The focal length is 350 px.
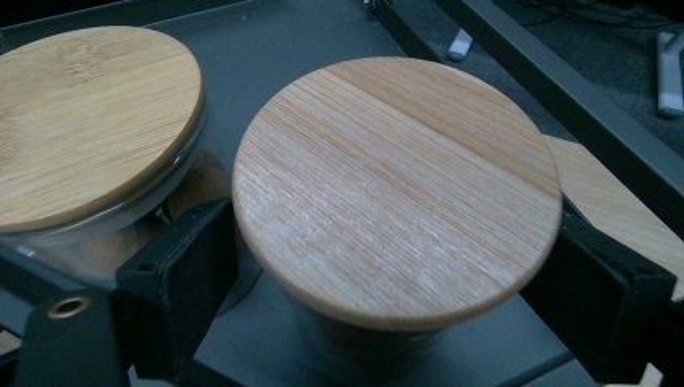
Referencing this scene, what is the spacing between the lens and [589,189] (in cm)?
30.3

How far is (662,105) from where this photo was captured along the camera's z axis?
4.202ft

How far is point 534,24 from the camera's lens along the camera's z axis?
161.2cm

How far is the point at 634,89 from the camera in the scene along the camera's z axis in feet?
4.429

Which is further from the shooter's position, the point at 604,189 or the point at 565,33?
the point at 565,33

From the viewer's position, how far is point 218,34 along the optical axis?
245mm

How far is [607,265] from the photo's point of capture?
6.7 cm

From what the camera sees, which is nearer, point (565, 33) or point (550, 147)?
point (550, 147)

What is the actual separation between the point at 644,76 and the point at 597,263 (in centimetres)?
182.8

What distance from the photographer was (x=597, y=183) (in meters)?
0.306

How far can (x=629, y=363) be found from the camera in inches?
2.66

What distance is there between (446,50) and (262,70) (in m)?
1.492

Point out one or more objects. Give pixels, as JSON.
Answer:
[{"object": "wooden-lidded jar", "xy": [396, 189]}]

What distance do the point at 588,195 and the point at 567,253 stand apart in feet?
0.910

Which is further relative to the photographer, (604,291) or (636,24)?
(636,24)

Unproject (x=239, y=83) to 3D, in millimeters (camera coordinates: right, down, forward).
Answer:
(-64, -70, 220)

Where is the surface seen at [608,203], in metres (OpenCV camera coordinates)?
(0.225, 0.008, 0.293)

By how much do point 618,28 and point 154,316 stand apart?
2148 mm
